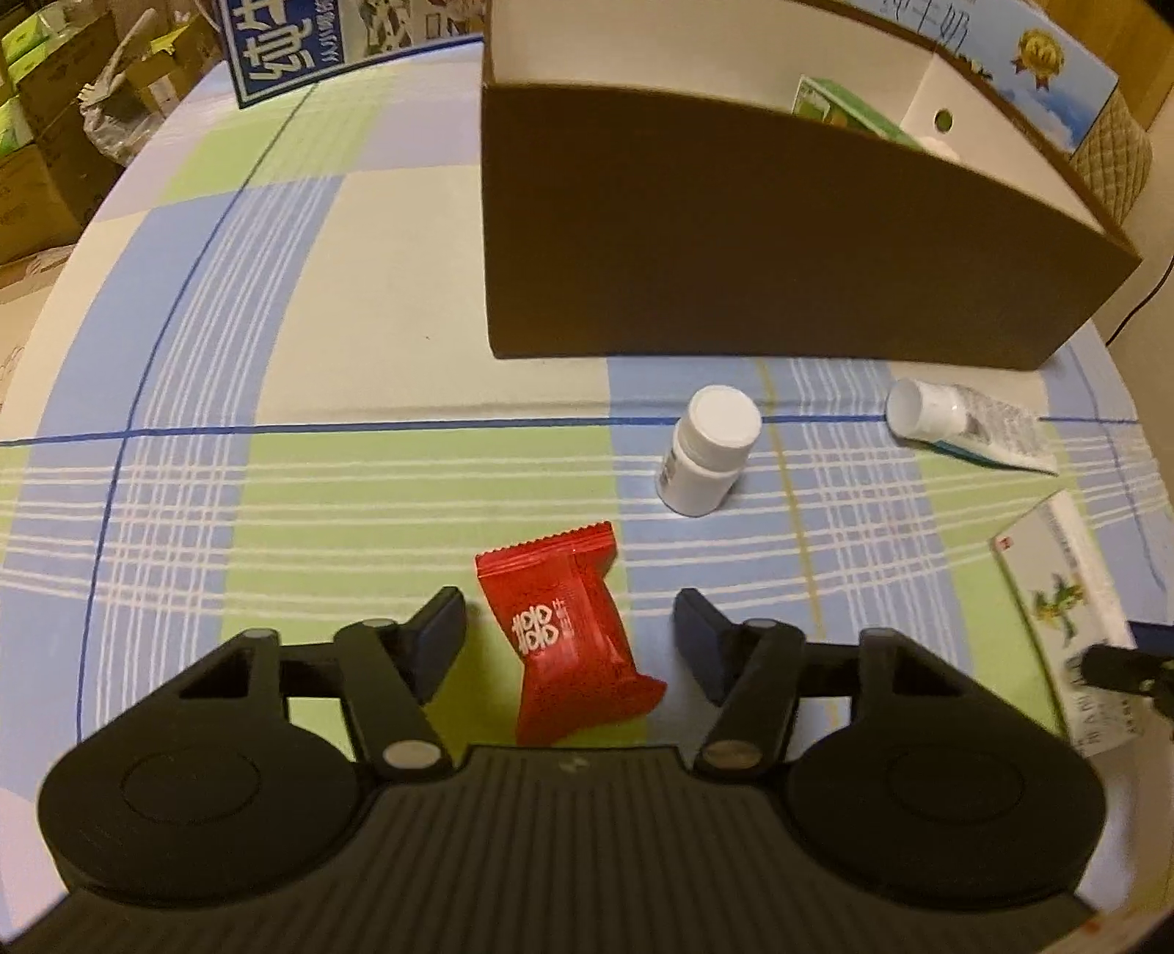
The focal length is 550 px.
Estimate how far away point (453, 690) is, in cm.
16.4
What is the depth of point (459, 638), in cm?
14.0
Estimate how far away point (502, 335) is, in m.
0.207
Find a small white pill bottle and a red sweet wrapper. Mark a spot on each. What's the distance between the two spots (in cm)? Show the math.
Small white pill bottle: pixel (719, 428), depth ≈ 16.5 cm
Red sweet wrapper: pixel (544, 588), depth ≈ 16.5 cm
Gap across the image ≈ 7.3 cm
Depth gap = 16.5 − 16.5 = 0.0 cm
Straight-line distance = √(gap across the image² + depth gap²) = √(7.3² + 0.0²) = 7.3 cm
